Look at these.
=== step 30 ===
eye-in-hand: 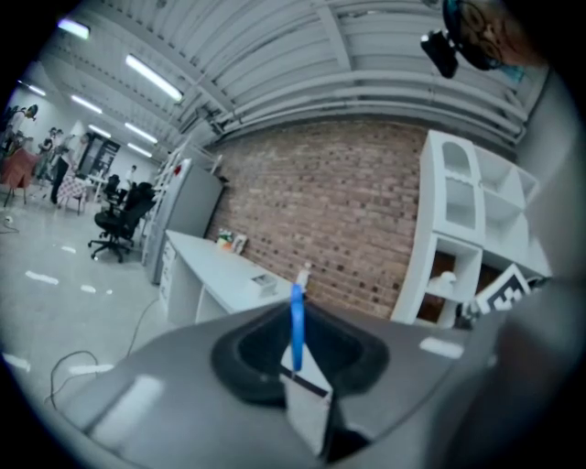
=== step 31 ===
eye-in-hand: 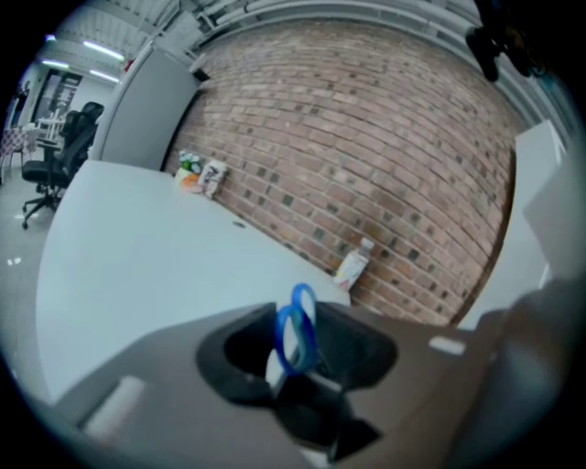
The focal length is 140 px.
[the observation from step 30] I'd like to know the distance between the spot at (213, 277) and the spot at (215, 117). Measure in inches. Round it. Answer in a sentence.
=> The distance from the spot at (213, 277) to the spot at (215, 117) is 109 inches.
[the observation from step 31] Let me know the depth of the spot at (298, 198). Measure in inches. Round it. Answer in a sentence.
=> The image puts the spot at (298, 198) at a depth of 21 inches.
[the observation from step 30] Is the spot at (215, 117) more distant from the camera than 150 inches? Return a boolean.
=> false
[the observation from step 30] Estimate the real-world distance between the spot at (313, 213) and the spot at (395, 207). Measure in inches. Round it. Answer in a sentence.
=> The real-world distance between the spot at (313, 213) and the spot at (395, 207) is approximately 23 inches.
